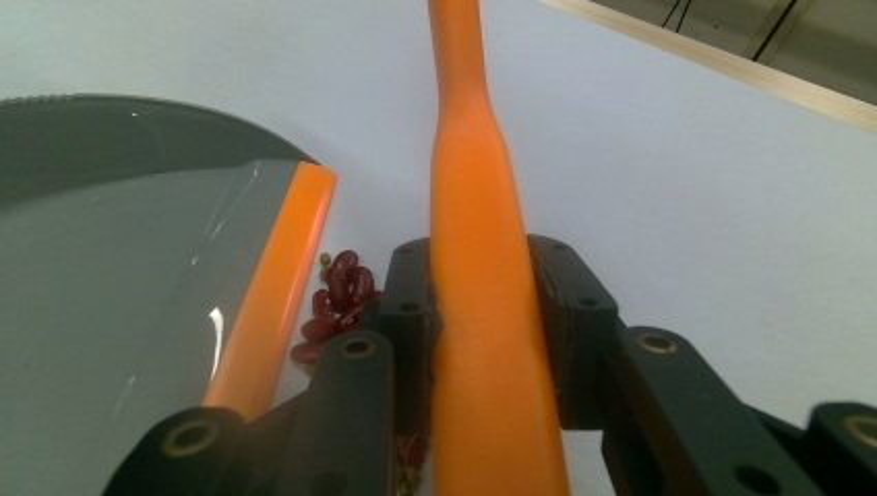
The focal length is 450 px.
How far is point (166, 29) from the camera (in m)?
0.273
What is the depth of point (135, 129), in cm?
20.0
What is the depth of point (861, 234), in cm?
21.6
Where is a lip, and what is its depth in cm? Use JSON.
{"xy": [274, 284], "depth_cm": 15.8}
